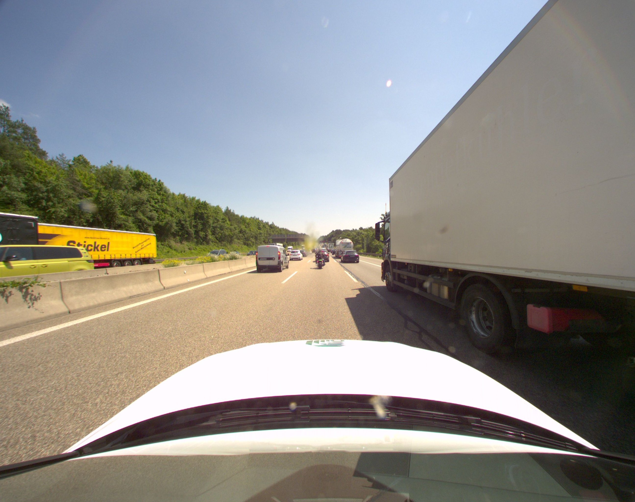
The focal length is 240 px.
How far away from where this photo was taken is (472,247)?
3616 mm

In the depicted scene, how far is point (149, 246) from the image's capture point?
96.1ft

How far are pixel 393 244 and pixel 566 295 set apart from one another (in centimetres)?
505

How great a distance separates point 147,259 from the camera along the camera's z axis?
29590mm

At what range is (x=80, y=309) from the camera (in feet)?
20.4

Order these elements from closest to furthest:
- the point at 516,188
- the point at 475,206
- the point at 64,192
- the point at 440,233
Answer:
the point at 516,188
the point at 475,206
the point at 440,233
the point at 64,192

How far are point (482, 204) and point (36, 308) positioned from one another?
9180 mm

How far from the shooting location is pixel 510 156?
285 centimetres

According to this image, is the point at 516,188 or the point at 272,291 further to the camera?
the point at 272,291

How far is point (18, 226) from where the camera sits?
540 inches

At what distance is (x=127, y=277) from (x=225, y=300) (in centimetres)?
366

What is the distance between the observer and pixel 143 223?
152 feet

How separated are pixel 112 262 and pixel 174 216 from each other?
5069 cm

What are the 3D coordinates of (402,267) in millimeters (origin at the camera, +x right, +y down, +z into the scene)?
(2613, 584, 7740)

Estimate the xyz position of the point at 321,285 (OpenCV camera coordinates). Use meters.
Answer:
(-0.04, 1.52, 10.10)

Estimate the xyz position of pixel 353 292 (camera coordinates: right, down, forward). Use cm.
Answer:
(112, 150, 840)

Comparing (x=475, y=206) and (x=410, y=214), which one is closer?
(x=475, y=206)

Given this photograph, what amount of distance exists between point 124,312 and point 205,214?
7010cm

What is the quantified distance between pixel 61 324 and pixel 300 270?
44.1 feet

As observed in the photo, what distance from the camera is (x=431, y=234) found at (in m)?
5.00

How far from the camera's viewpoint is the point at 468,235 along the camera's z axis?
12.2 ft

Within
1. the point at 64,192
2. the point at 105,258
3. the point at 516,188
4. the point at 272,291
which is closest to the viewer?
the point at 516,188

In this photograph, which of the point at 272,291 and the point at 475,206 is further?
the point at 272,291
